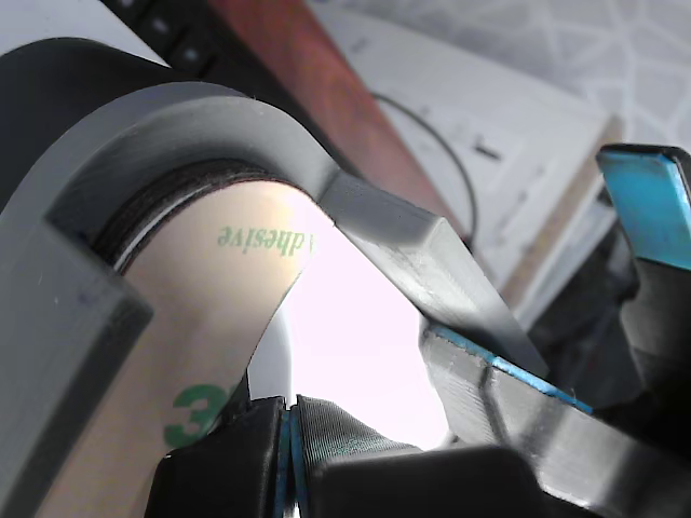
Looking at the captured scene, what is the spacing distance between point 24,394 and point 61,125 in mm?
42

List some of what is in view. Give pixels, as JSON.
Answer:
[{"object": "film", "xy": [206, 325]}]

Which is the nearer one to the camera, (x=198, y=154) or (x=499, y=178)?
(x=198, y=154)

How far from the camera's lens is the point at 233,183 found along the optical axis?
0.318 ft

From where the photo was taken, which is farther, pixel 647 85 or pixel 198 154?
pixel 647 85

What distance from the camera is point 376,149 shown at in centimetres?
70.5

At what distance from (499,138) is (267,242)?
1.731m

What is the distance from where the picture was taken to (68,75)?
10.9 cm

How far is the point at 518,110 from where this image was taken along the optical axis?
5.968 feet

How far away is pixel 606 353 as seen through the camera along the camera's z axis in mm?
2040

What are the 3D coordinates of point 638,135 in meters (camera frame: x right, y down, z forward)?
(0.819, -0.414, 1.992)

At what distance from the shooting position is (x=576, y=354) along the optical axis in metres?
2.056

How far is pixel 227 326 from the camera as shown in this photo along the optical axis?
0.108 m

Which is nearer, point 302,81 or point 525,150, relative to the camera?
point 302,81

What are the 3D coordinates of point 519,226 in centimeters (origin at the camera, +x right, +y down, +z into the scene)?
(36.4, -11.5, 164.4)

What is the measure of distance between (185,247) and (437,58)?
1.929 metres

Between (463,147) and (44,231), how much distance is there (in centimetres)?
172.2

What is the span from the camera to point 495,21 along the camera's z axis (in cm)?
205.4
